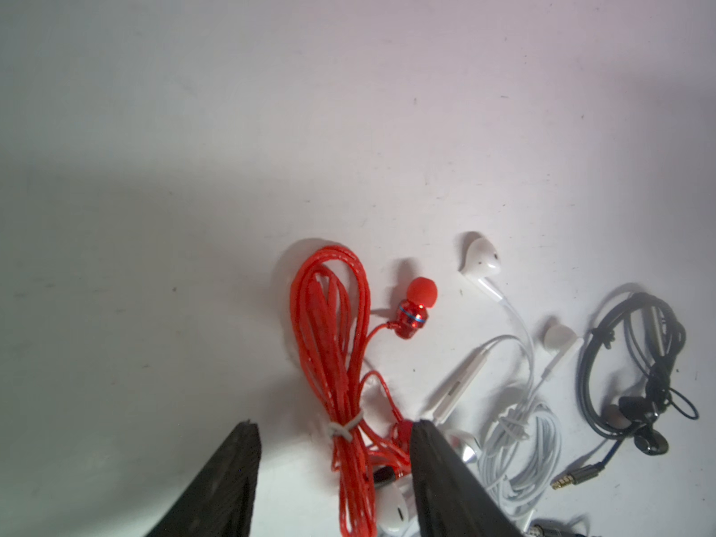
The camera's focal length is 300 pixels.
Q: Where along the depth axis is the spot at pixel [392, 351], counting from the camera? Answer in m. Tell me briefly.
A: 0.127 meters or so.
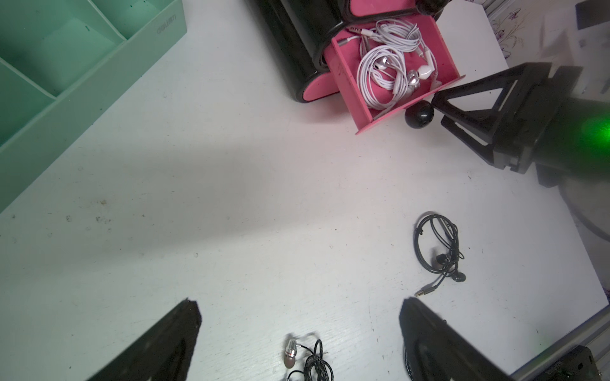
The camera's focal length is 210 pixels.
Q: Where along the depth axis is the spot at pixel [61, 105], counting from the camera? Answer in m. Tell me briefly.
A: 0.179 meters or so.
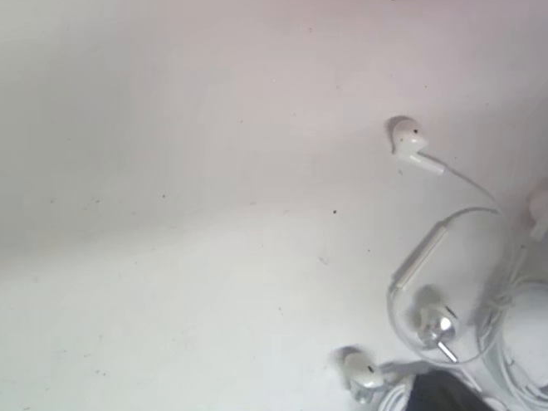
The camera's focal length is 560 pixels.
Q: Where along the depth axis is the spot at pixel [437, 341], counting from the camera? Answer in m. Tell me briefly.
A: 0.285 meters or so.
